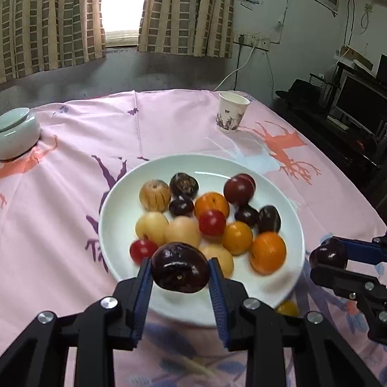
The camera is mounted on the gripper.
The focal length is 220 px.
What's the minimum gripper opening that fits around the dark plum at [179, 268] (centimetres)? 3.1 cm
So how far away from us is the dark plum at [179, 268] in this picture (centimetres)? 10.7 cm
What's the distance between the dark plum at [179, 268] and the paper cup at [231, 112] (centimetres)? 41.5 cm
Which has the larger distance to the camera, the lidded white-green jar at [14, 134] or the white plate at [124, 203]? The lidded white-green jar
